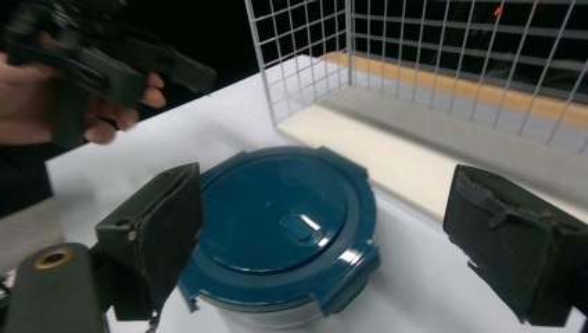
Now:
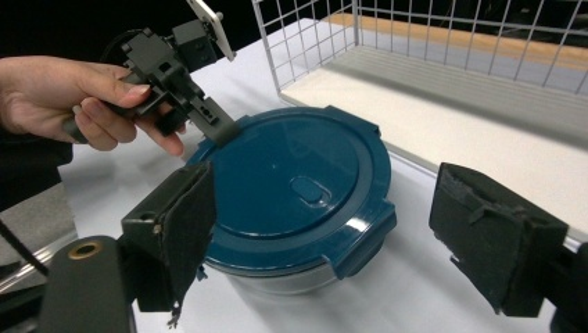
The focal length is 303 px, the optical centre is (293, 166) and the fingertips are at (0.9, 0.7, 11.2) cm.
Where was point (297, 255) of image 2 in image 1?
[286, 291]
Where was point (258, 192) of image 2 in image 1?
[251, 228]
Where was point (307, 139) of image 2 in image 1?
[300, 177]
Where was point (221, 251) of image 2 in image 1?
[213, 285]
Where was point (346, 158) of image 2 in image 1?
[335, 198]
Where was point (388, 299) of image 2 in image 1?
out of view
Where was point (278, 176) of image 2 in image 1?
[270, 214]
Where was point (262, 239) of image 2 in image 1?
[253, 274]
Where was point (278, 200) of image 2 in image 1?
[270, 237]
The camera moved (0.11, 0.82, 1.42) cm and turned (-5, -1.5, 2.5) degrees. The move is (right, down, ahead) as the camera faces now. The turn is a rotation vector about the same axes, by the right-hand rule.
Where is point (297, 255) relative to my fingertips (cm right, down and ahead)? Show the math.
Match in image 1: (286, 291)
Lens distortion: small
With the camera's turn undone = (286, 291) rotated by (5, 1.5, -2.5) degrees = (299, 261)
Disparity in y = 261 − 255 = 6 px, too small to triangulate
Estimated depth ≈ 15.4 cm
Right of the camera = (x − centre x) × depth / focal length = (297 − 293) × 15.4 / 303 = 0.2 cm
Down from the camera = (y − centre y) × depth / focal length = (255 − 166) × 15.4 / 303 = 4.5 cm
From the fingertips = (right, down, depth) − fingertips = (0.2, 4.5, 15.4) − (0.9, 0.7, 11.2) = (-0.7, 3.8, 4.2) cm
Is that point where the fingertips would close? no
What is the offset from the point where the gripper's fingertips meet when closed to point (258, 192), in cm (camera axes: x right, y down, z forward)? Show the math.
Match in image 1: (251, 228)
Lens distortion: small
With the camera's turn undone = (251, 228) rotated by (5, 1.5, -2.5) degrees = (262, 202)
Disparity in y = 202 − 192 = 10 px
Pixels from centre = 202 − 166 = 36 px
Depth = (focal length × move down − pixels from centre × move ahead) / disparity = (303 × 0.82 − 36 × 1.42) / 10 = (248.46 − 51.12) / 10 = 197.34 / 10 = 19.7 cm
Right of the camera = (x − centre x) × depth / focal length = (258 − 293) × 19.7 / 303 = -2.3 cm
Down from the camera = (y − centre y) × depth / focal length = (192 − 166) × 19.7 / 303 = 1.7 cm
From the fingertips = (right, down, depth) − fingertips = (-2.3, 1.7, 19.7) − (0.9, 0.7, 11.2) = (-3.2, 1.0, 8.5) cm
Is that point where the fingertips would close? no
